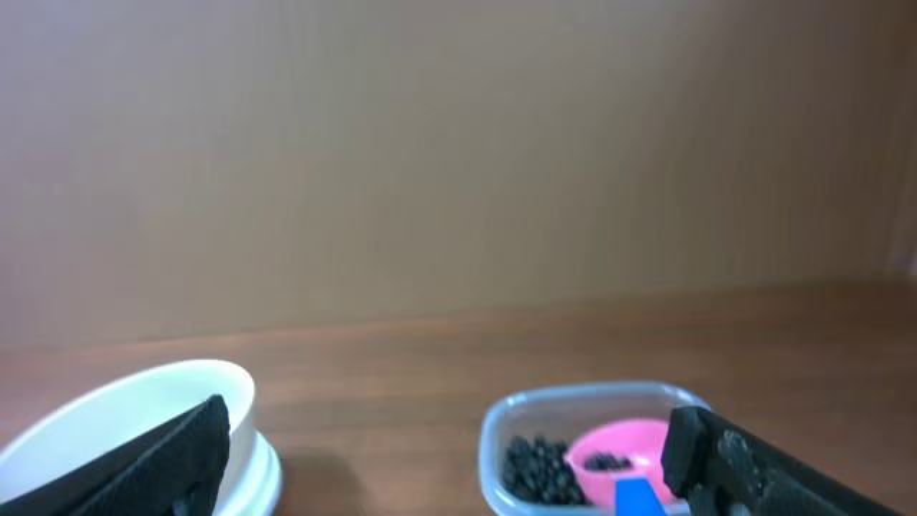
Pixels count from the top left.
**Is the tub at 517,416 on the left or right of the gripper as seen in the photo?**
I'm going with right.

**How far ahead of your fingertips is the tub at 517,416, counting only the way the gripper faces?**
Looks like 196 mm.

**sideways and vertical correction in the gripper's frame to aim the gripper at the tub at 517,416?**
Move the gripper 47 mm to the right and 183 mm down.

